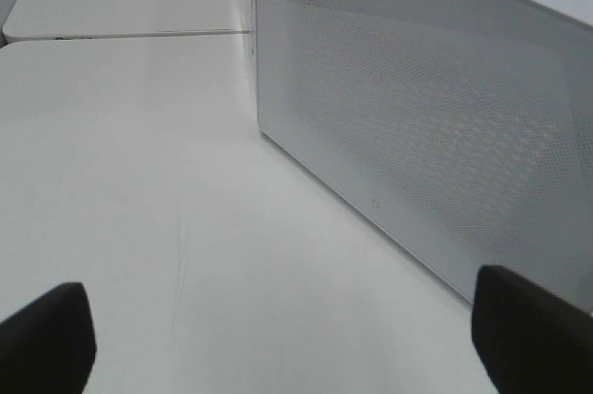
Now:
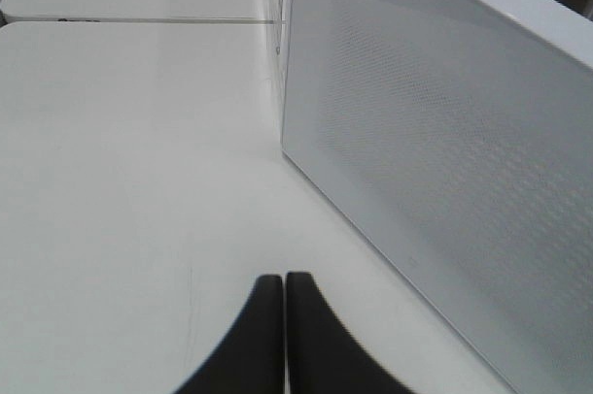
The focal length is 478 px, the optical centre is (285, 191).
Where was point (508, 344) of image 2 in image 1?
[462, 259]
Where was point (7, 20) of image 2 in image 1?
[8, 41]
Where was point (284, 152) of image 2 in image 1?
[261, 131]
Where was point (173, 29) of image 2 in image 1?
[159, 41]
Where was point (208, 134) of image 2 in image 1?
[192, 121]
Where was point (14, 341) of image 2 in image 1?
[17, 292]
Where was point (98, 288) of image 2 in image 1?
[94, 247]
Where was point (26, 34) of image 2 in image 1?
[27, 50]
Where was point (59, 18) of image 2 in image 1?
[56, 37]
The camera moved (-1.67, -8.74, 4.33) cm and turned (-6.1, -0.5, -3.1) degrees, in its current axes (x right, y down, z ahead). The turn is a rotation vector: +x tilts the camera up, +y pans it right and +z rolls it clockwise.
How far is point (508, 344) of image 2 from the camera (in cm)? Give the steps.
Same point in image 1: (462, 259)
Lens distortion: small
With the camera's turn undone = (462, 259) rotated by (6.1, 0.5, 3.1) degrees = (462, 217)
Shift in y = 217 - 344 = -127 px
Pixels from centre = 217 - 191 = 26 px
Depth = (focal length * move down - pixels from centre * move ahead) / shift = (478 * (-8.74) - 26 * 4.33) / (-127) = (-4177.72 - 112.58) / (-127) = -4290.3 / (-127) = 33.8 cm
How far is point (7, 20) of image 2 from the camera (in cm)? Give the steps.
Same point in image 1: (8, 41)
Lens distortion: small
With the camera's turn undone = (8, 41) rotated by (6.1, 0.5, 3.1) degrees = (12, -32)
Shift in y = -32 - 20 = -52 px
Pixels from centre = -32 - 191 = -223 px
Depth = (focal length * move down - pixels from centre * move ahead) / shift = (478 * (-8.74) - (-223) * 4.33) / (-52) = (-4177.72 - (-965.59)) / (-52) = -3212.13 / (-52) = 61.8 cm
